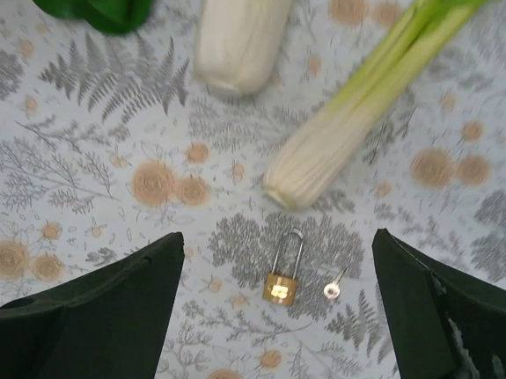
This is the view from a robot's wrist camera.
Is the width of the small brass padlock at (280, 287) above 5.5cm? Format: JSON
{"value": false}
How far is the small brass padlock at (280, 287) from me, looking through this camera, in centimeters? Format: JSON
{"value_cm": 33.4}
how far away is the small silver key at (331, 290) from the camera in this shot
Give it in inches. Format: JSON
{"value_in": 13.6}
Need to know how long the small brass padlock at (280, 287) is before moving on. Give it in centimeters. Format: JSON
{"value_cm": 7.5}
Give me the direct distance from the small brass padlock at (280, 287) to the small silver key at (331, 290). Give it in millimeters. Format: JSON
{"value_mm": 52}
